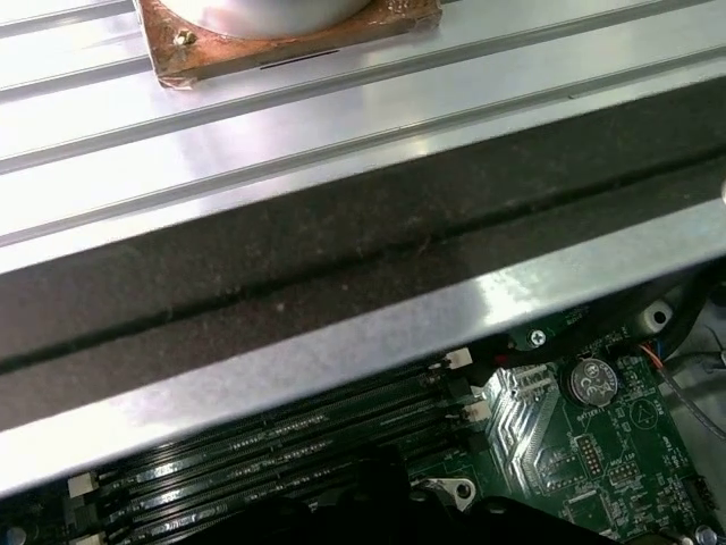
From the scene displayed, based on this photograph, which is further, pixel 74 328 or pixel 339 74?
pixel 339 74

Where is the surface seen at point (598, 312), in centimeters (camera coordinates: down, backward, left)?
(1.0, -13.1, -6.9)

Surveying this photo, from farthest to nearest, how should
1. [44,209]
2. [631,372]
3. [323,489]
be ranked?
[44,209], [631,372], [323,489]

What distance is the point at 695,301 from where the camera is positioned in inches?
8.51

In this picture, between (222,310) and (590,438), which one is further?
(590,438)

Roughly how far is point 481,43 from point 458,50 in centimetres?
1.5

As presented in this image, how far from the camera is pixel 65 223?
21.7 centimetres

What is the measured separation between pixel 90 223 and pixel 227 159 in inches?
2.90

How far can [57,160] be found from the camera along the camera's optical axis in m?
0.224

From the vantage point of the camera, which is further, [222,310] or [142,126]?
[142,126]

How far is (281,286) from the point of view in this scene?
0.041m

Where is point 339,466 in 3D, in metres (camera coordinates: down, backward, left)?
(0.074, -0.176, 0.009)

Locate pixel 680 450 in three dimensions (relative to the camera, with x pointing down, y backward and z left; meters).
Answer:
(0.072, -0.186, -0.133)

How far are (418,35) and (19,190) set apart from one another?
0.736 feet

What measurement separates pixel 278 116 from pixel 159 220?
8.2 cm

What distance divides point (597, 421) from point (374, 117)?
0.181 m

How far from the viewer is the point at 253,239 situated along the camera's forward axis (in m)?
0.041

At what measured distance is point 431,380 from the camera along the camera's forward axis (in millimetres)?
183

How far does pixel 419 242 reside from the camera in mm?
43

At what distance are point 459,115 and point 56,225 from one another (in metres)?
0.214

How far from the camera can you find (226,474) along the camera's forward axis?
0.566 ft

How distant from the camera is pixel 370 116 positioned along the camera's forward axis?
0.240 metres

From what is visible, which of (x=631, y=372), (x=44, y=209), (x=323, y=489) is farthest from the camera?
(x=44, y=209)
